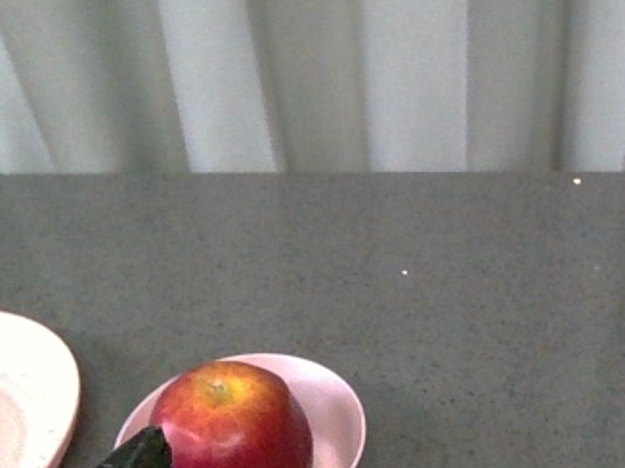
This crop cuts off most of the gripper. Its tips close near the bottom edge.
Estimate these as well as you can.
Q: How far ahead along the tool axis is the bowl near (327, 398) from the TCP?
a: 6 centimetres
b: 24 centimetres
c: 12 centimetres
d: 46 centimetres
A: b
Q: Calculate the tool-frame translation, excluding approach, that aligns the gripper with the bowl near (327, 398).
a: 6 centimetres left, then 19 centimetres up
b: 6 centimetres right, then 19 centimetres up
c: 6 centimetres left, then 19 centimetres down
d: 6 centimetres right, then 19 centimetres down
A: c
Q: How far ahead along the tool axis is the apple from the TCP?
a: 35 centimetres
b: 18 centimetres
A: b
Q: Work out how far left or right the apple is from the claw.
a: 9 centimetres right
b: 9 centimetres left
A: b
